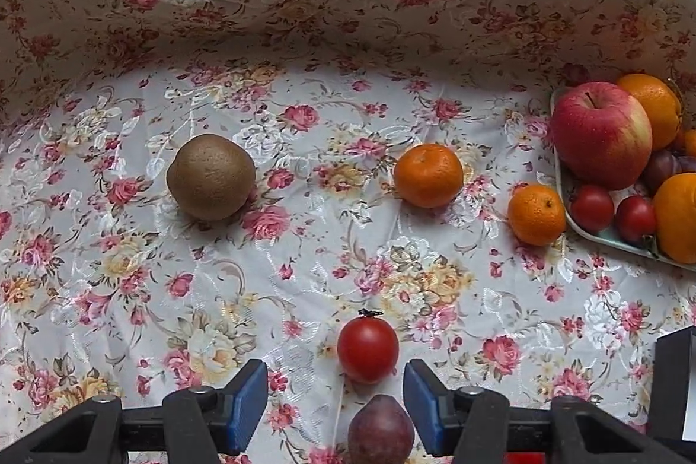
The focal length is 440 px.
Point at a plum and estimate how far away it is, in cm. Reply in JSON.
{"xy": [381, 435], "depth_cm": 20.7}
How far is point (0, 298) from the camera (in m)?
0.24
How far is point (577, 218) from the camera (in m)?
0.27
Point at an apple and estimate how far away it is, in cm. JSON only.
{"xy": [599, 130], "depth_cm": 24.2}
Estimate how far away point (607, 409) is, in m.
0.24
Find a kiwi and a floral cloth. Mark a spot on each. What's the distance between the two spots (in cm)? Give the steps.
Kiwi: at (210, 178), depth ≈ 24.2 cm
Floral cloth: at (52, 33), depth ≈ 29.4 cm
Gap across the image ≈ 24.1 cm
Depth gap = 29.4 - 24.2 = 5.2 cm
Distance = √(gap across the image² + depth gap²) = √(24.1² + 5.2²) = 24.7 cm
